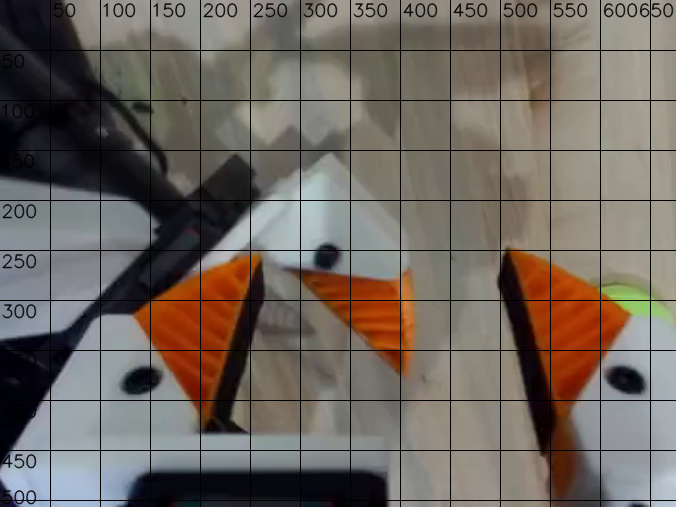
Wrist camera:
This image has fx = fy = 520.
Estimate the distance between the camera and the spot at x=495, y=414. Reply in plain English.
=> It's 43.7 cm away.
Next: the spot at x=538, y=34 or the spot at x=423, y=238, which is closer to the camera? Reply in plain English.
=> The spot at x=538, y=34 is nearer the lens.
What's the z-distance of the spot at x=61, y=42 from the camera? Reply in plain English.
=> It's roughly 34.9 cm from the lens.
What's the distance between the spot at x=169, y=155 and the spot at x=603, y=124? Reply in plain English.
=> My estimate is 30.9 cm.
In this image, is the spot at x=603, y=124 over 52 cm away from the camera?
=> Nope.
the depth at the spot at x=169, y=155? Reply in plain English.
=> That's 38.0 cm.
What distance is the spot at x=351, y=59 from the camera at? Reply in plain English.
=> Maybe 34.7 cm.
